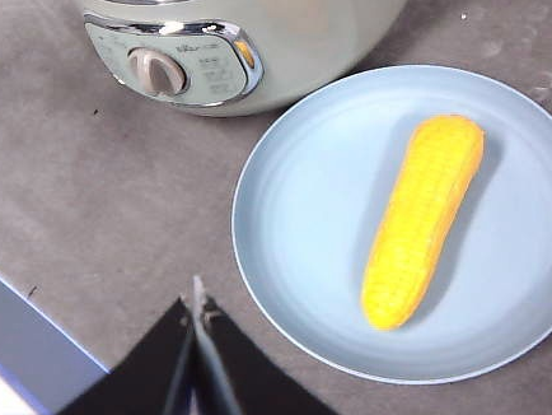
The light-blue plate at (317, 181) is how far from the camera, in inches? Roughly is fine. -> Approximately 15 in.
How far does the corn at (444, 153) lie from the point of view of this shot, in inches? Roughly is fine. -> Depth: 13 in.
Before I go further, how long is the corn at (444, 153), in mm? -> That's around 130 mm.
